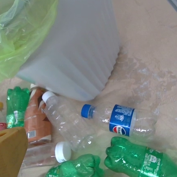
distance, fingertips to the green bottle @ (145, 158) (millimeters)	225
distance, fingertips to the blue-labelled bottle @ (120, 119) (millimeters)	230
